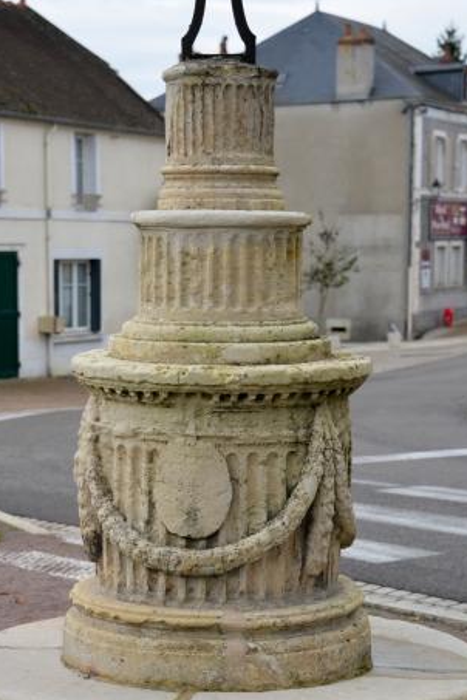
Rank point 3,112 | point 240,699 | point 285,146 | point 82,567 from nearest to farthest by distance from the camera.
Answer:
point 240,699 → point 82,567 → point 3,112 → point 285,146

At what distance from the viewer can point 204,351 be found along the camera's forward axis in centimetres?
604

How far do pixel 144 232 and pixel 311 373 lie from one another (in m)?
1.02

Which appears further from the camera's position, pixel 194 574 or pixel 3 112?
pixel 3 112

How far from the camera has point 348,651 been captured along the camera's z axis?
6.09 metres

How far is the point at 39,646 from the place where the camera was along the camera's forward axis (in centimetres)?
656

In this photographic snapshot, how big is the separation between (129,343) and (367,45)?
3220 centimetres

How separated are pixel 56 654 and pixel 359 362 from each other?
6.45ft

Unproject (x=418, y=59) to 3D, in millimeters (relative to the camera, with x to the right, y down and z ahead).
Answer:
(5647, -8886, 42447)

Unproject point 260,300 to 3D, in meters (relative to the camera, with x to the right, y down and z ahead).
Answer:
(0.12, -0.22, 6.18)

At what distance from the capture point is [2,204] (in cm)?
2616

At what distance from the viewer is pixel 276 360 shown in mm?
6092

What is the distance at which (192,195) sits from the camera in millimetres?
6196

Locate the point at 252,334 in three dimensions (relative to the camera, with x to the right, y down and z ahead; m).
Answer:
(0.09, -0.07, 6.11)

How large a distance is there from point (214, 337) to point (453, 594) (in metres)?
4.35

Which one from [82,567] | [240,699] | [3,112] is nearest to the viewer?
[240,699]

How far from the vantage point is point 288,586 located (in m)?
6.09

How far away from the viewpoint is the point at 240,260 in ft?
20.1

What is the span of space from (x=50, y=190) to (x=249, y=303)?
21.7 metres

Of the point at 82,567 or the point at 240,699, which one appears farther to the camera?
the point at 82,567

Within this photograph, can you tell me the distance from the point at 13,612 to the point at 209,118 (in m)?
4.03

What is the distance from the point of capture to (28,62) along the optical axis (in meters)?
28.4

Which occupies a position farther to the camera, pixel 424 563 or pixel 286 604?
pixel 424 563
